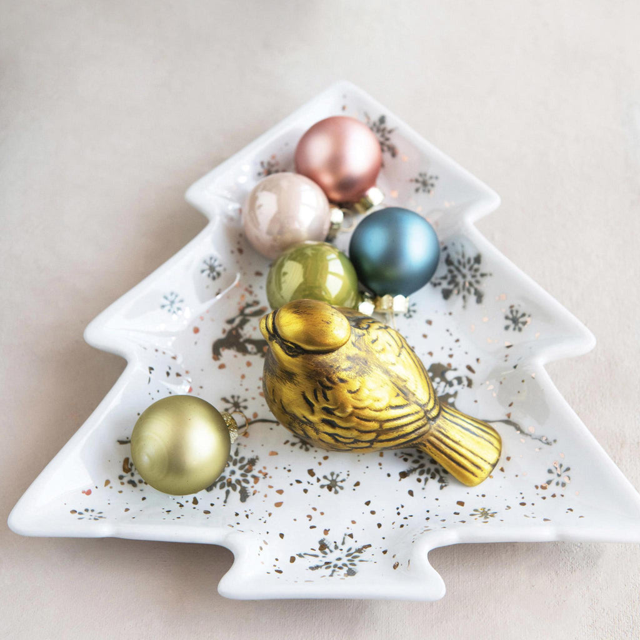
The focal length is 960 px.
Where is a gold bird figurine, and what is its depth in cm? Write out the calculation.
Position in the image: (365, 390)
Endpoints: (260, 328), (494, 464)
Size in pixels = sqrt((494 - 260)^2 + (464 - 328)^2) = 271 px
Real size: about 9.6 cm
Depth = focal length * real size / size in pixels = 960 * 9.6 / 271 = 34.0 cm
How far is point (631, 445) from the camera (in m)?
0.386
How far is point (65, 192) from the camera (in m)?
0.451
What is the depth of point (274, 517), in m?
0.350
